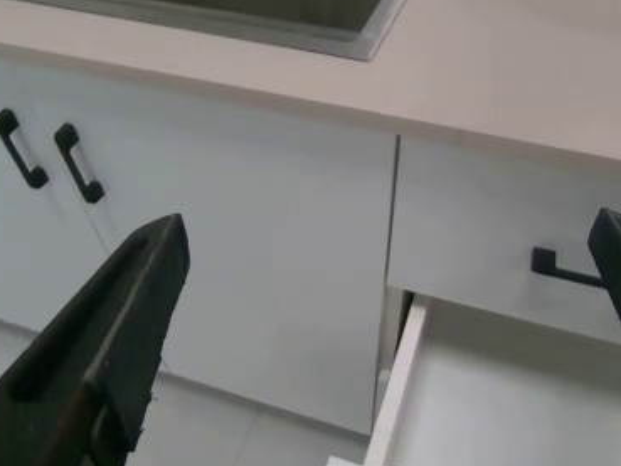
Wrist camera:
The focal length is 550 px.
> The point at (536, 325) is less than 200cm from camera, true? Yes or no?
Yes
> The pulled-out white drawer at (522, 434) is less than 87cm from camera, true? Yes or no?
Yes
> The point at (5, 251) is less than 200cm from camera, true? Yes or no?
Yes
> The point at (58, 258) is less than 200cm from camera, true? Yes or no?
Yes
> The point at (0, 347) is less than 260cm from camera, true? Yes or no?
Yes
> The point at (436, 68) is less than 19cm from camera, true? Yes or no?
No
